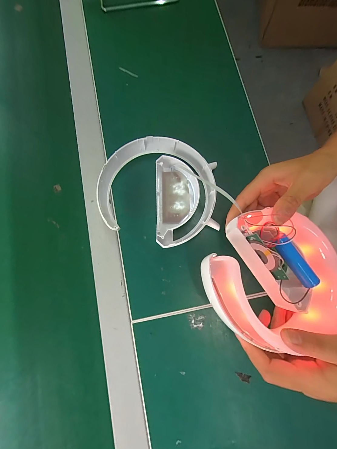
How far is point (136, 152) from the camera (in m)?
0.26
